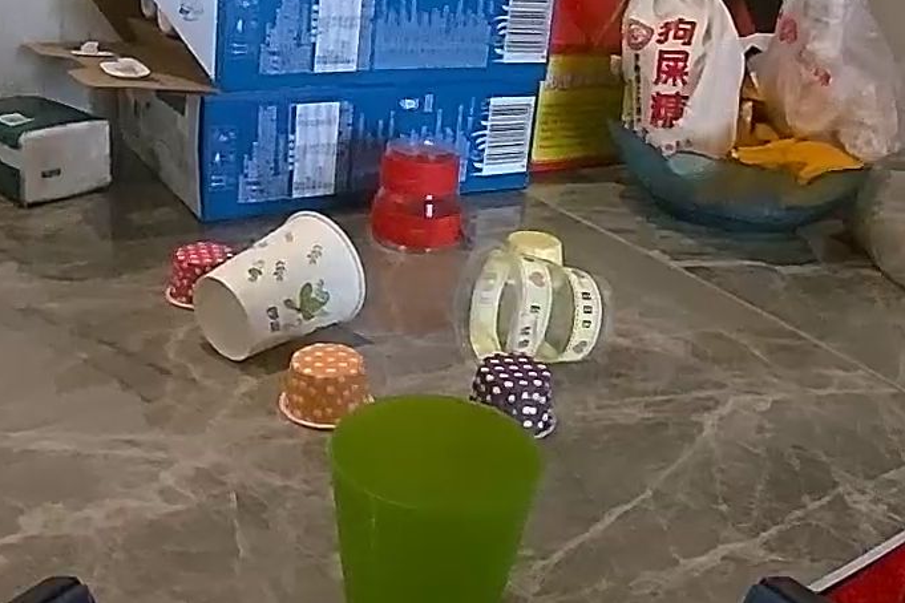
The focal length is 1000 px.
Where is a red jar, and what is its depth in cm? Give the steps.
Pixel: (420, 169)
Endpoints: (415, 138), (415, 250)
Apparent size = 250 - 138 = 112 px
Physical size ~ 7.9 cm
Depth = focal length * physical size / apparent size = 1000 * 7.9 / 112 = 70.5 cm
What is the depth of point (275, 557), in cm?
39.1
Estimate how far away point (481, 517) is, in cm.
31.1
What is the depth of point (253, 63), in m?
0.674
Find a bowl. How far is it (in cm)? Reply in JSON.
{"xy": [716, 193], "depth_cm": 75.2}
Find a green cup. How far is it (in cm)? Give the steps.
Pixel: (435, 474)
Endpoints: (338, 529), (522, 529)
Apparent size = 522 - 338 = 184 px
Physical size ~ 6.0 cm
Depth = focal length * physical size / apparent size = 1000 * 6.0 / 184 = 32.6 cm
